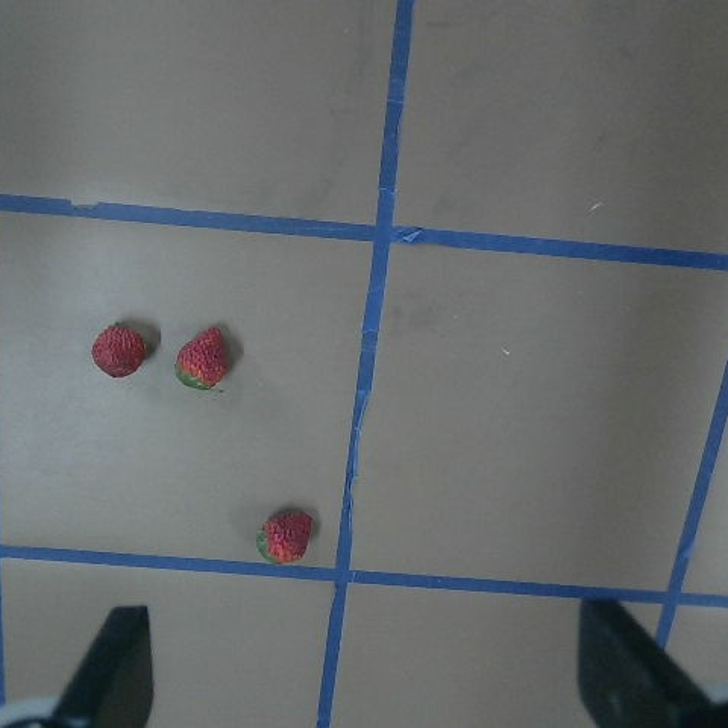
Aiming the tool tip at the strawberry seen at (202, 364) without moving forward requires 78 mm to the left and 31 mm up.
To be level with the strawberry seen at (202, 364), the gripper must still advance 267 mm.
